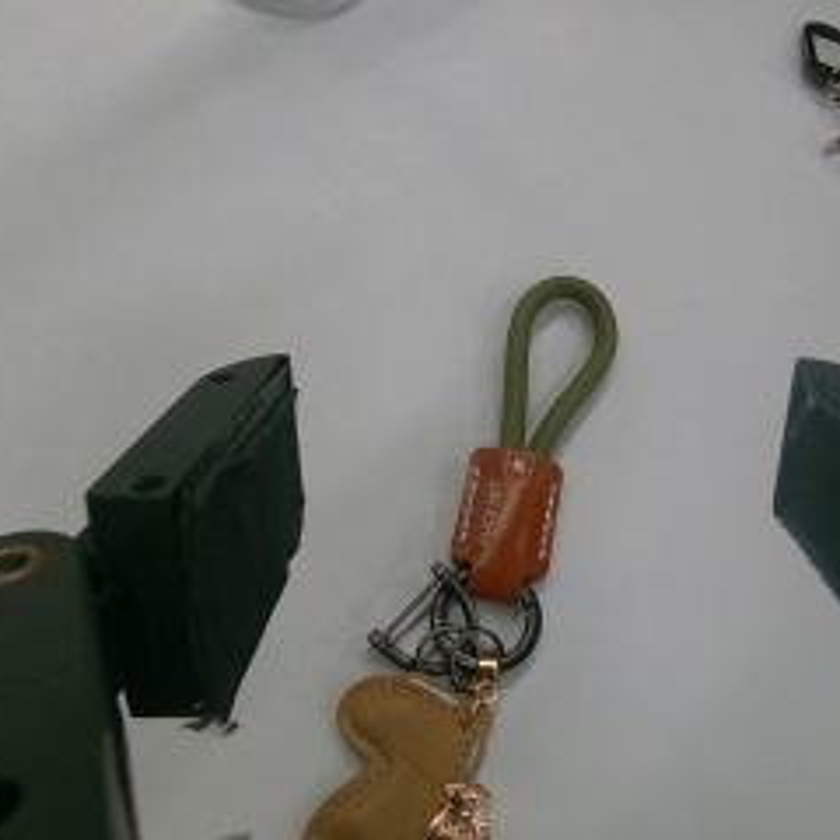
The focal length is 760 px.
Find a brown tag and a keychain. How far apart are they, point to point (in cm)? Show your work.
Brown tag: at (512, 484), depth ≈ 19.8 cm
Keychain: at (414, 715), depth ≈ 17.4 cm
Gap across the image ≈ 5.6 cm
Depth gap = 19.8 - 17.4 = 2.4 cm
Total distance = √(gap across the image² + depth gap²) = √(5.6² + 2.4²) = 6.1 cm
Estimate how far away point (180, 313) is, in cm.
21.8
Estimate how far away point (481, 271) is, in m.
0.24
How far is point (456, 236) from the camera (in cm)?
24.8
